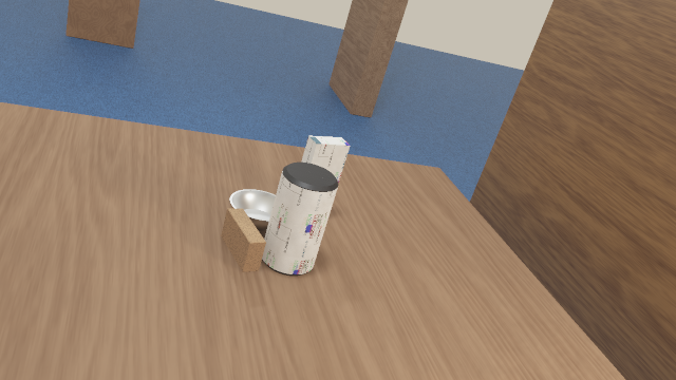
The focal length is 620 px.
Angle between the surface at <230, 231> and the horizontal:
90 degrees
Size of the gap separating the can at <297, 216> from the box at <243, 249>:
0.010 meters
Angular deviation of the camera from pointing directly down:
65 degrees
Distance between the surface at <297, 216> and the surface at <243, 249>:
0.075 meters
